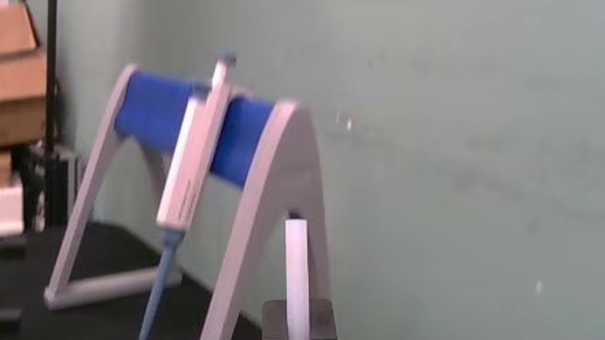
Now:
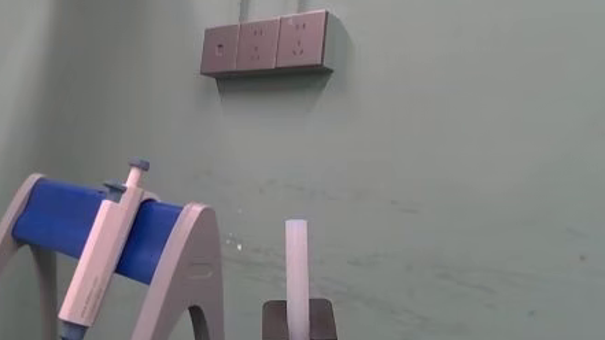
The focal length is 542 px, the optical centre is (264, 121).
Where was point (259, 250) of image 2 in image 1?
[370, 129]
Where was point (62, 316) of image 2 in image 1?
[159, 219]
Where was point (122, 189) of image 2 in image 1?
[208, 89]
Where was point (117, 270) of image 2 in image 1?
[211, 170]
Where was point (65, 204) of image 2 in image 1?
[158, 100]
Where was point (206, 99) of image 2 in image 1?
out of view
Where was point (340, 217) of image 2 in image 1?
[460, 93]
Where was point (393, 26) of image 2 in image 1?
out of view
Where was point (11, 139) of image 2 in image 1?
[121, 18]
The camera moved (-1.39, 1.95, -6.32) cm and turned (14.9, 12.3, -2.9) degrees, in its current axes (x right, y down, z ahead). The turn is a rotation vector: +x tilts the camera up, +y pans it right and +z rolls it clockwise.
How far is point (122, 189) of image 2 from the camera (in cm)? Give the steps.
Same point in image 1: (208, 89)
Lens distortion: small
Without the rotation = (208, 89) rotated by (-14.9, -12.3, 2.9) degrees = (81, 228)
Shift in x = 81 − 122 = -41 px
Pixels from centre = 81 − 264 = -183 px
Depth = (focal length × move right − pixels from centre × move ahead) ÷ shift = (542 × (-1.39) − (-183) × (-6.32)) ÷ (-41) = (-753.38 − 1156.56) ÷ (-41) = -1909.94 ÷ (-41) = 46.6 cm
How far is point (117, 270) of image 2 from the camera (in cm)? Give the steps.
Same point in image 1: (211, 170)
Lens distortion: small
Without the rotation = (211, 170) rotated by (-14.9, -12.3, 2.9) degrees = (75, 319)
Shift in y = 319 − 270 = 49 px
Pixels from centre = 319 − 121 = 198 px
Depth = (focal length × move down − pixels from centre × move ahead) ÷ shift = (542 × 1.95 − 198 × (-6.32)) ÷ 49 = (1056.9 − (-1251.36)) ÷ 49 = 2308.26 ÷ 49 = 47.1 cm
